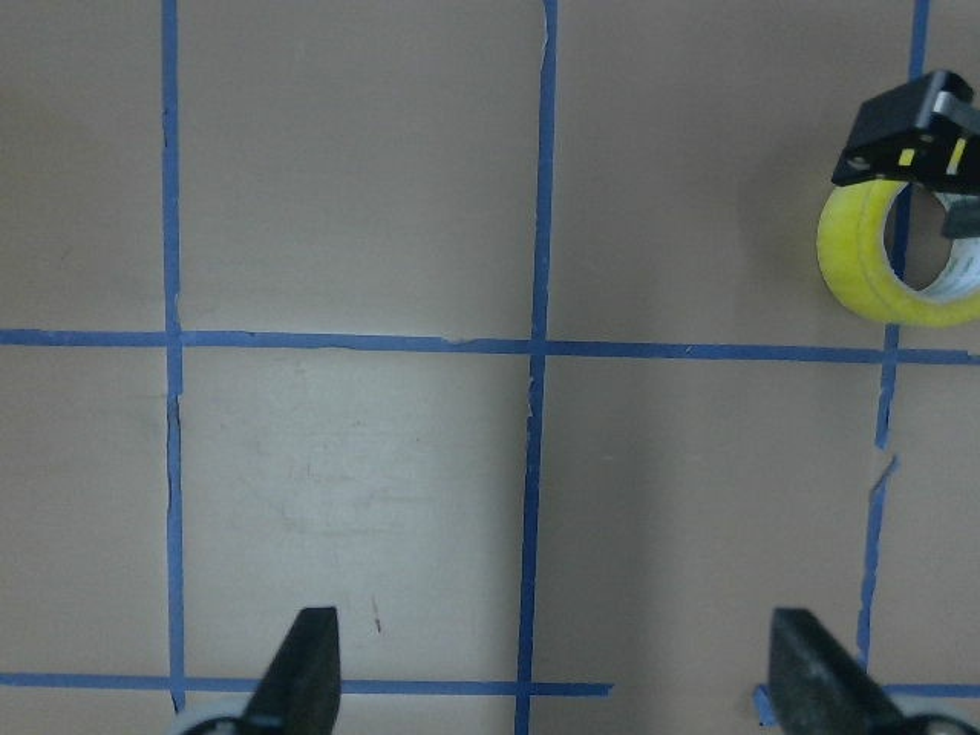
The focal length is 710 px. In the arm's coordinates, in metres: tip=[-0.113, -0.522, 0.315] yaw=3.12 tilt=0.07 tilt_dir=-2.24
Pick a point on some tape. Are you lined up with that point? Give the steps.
Tape: pixel (852, 256)
Spot straight below the gripper: (498, 426)
Error right in the picture: about 0.219 m
Error up in the picture: about 0.106 m
Picture right, in the arm's axes = (cos(yaw), sin(yaw)) = (cos(3.12), sin(3.12)) = (-1.000, 0.022)
Picture up, in the arm's axes = (-sin(yaw), cos(yaw)) = (-0.022, -1.000)
Move = error right * picture right + error up * picture up = 0.219 * (-1.000, 0.022) + 0.106 * (-0.022, -1.000) = (-0.221, -0.101) m
Target = tip + move = (-0.113, -0.522) + (-0.221, -0.101) = (-0.334, -0.623) m
Length of the move = sqrt((-0.221)^2 + (-0.101)^2) = 0.243 m
Lined up (within 0.02 m)? 0.243 >= 0.02, so no
